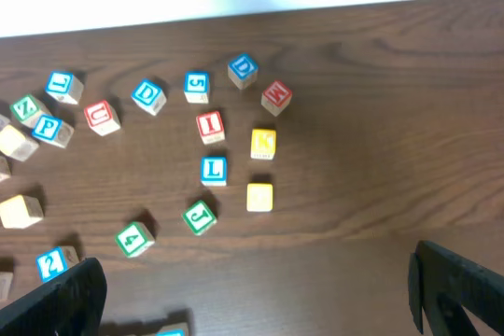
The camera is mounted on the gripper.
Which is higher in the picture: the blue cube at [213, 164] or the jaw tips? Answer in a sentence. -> The blue cube at [213, 164] is higher in the picture.
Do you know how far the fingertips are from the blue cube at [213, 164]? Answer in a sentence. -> The Euclidean distance from the gripper fingertips to the blue cube at [213, 164] is 285 millimetres.
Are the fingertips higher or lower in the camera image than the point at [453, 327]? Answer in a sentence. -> The fingertips are higher in the camera image.
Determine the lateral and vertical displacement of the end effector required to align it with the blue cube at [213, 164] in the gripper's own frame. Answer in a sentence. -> The sideways and vertical offset from the gripper's axis to the blue cube at [213, 164] is 46 millimetres left and 82 millimetres down.
